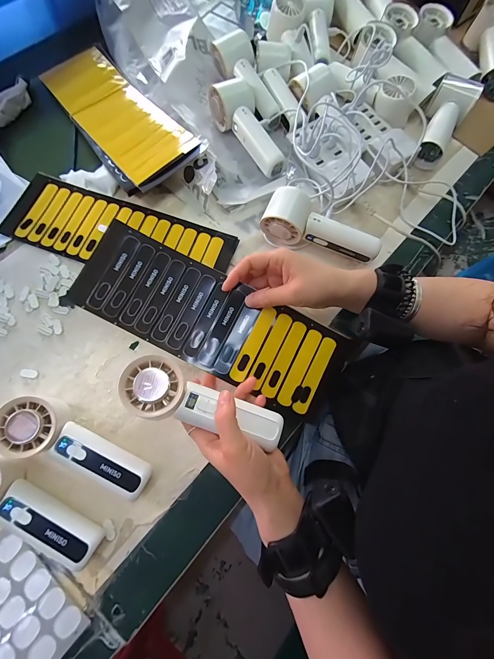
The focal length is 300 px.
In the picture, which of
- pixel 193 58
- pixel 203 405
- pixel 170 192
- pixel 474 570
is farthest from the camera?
pixel 193 58

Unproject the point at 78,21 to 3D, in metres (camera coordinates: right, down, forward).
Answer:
(-0.327, -0.597, 0.587)

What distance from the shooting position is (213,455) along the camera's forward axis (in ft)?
0.919

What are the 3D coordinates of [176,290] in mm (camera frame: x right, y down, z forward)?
(-80, -44, 345)

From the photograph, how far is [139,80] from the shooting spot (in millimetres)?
513

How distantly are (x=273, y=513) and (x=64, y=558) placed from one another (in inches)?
8.04

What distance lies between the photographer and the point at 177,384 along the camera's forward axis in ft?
0.929

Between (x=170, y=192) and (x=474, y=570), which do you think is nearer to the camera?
(x=474, y=570)

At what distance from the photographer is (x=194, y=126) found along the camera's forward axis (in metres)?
0.439

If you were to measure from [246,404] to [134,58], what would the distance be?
611mm

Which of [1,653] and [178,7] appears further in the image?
[178,7]

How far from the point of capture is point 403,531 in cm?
37.1

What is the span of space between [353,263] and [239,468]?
31.0 centimetres

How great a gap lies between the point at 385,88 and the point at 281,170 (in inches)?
8.10

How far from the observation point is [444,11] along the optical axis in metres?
0.533

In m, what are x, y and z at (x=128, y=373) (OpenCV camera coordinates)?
(-0.109, 0.041, 0.279)

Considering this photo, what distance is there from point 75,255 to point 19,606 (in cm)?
38.9

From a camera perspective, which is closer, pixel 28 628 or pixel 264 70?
pixel 28 628

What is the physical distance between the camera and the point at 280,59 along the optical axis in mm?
484

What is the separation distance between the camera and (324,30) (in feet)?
1.721

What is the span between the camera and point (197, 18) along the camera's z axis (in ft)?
1.714

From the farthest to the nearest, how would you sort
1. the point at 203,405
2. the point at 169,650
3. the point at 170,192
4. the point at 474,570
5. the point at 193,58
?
1. the point at 169,650
2. the point at 193,58
3. the point at 170,192
4. the point at 474,570
5. the point at 203,405

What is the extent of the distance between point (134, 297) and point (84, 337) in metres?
0.095
